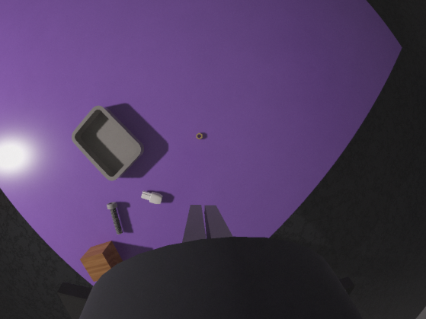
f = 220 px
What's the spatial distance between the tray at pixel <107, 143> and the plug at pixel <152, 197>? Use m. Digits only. 0.123
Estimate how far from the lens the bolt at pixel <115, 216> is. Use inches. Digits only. 13.8
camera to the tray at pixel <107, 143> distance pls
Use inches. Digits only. 13.7
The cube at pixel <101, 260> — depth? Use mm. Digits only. 317
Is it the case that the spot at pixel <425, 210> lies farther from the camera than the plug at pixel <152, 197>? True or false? true
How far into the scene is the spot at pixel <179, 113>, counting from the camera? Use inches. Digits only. 14.1
